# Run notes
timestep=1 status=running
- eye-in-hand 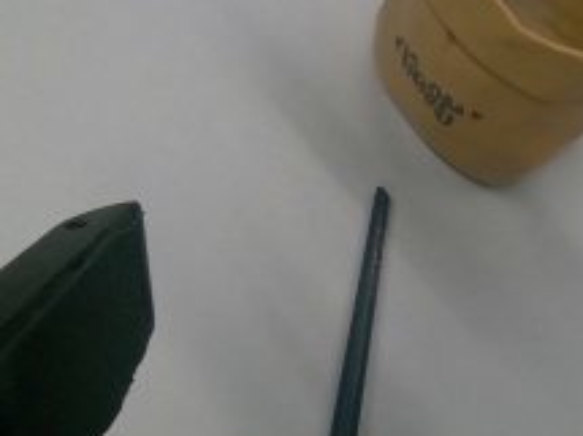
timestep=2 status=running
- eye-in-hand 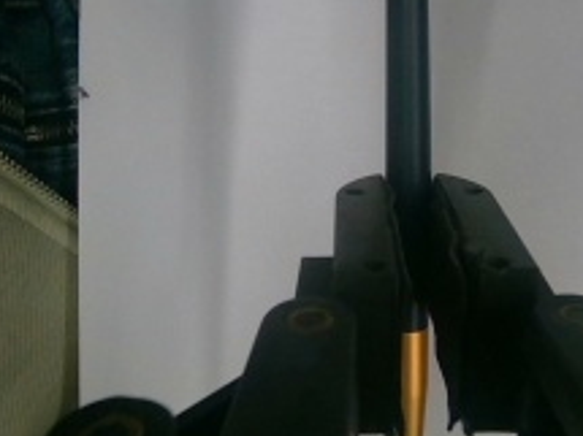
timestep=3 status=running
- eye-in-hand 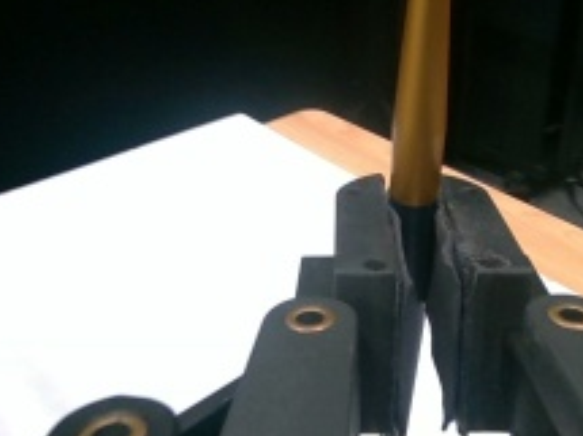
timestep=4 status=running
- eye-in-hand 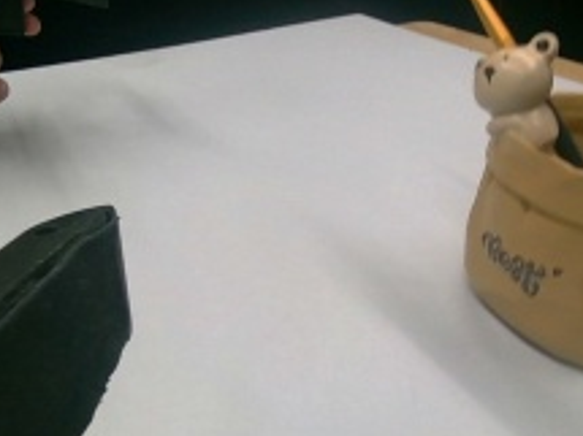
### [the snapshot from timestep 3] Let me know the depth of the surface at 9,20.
Looks like 0.931 metres.

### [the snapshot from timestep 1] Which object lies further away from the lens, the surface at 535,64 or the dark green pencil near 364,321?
The more distant is the dark green pencil near 364,321.

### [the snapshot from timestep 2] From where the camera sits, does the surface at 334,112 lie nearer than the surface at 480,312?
No.

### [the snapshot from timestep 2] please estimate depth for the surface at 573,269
0.205 metres from the camera.

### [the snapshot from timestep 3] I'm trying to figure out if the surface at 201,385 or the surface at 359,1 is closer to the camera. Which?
It looks like the surface at 201,385 is nearer.

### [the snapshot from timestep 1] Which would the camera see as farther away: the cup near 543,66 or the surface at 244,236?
The surface at 244,236, by depth.

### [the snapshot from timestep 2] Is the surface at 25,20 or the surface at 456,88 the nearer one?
Should be the surface at 456,88.

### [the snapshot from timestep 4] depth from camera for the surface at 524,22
I'd say 1.497 metres.

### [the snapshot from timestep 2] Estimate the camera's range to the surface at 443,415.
0.219 metres, roughly.

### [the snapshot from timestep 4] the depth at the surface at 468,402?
It's roughly 0.199 metres from the lens.

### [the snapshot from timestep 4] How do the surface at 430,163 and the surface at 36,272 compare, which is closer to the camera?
That would be the surface at 36,272.

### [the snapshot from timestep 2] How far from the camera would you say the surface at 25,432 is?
Maybe 0.253 metres.

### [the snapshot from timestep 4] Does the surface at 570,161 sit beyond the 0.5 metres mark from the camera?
No.

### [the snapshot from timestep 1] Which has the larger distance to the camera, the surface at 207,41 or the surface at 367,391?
The surface at 207,41.

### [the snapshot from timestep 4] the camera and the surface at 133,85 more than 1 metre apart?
No.

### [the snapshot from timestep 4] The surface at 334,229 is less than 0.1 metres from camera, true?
No.

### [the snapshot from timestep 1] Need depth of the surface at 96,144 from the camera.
Maybe 0.209 metres.

